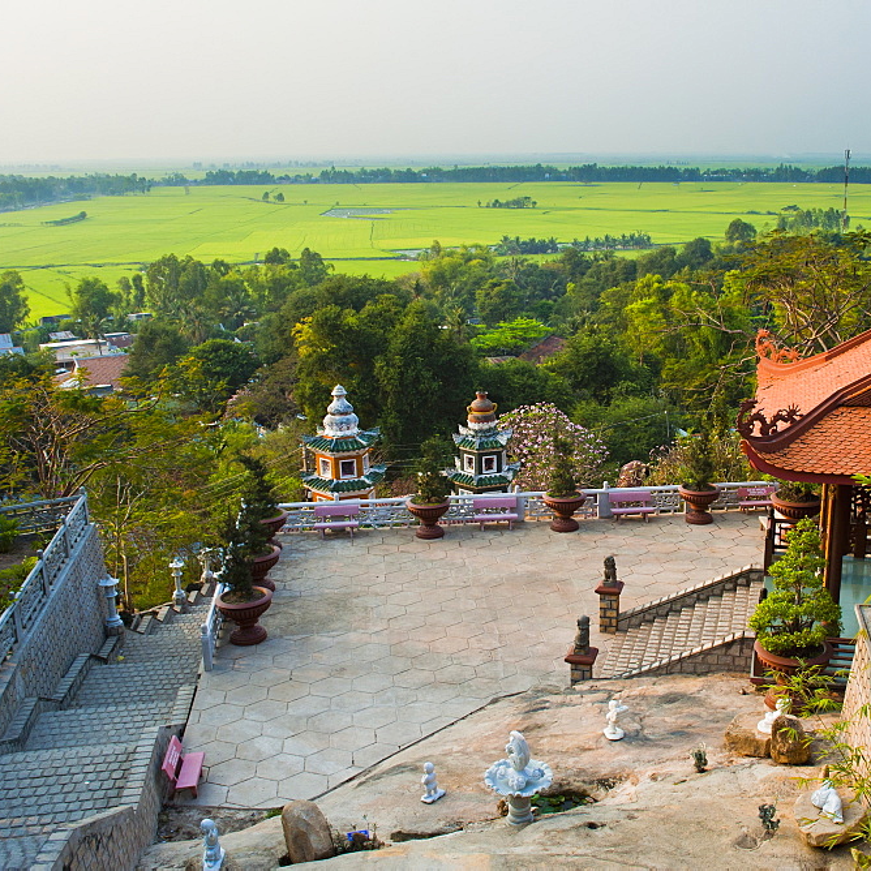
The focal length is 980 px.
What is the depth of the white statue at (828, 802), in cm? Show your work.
Opposite edges: (814, 790), (843, 822)
True size ≈ 34.4 cm
Apparent size = √((843 − 814)² + (822 − 790)²) = 43 px
Distance from the camera = focal length × true size / apparent size = 980 × 34.4 / 43 = 784.0 cm
